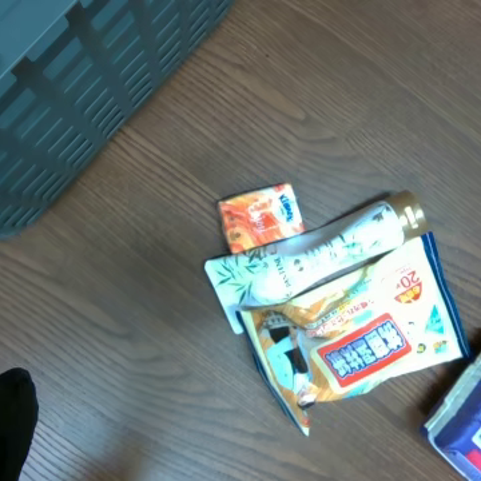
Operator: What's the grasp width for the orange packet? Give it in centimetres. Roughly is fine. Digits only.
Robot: 5
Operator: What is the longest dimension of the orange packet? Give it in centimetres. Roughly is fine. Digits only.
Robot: 7
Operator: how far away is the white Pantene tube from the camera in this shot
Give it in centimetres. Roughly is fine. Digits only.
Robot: 41
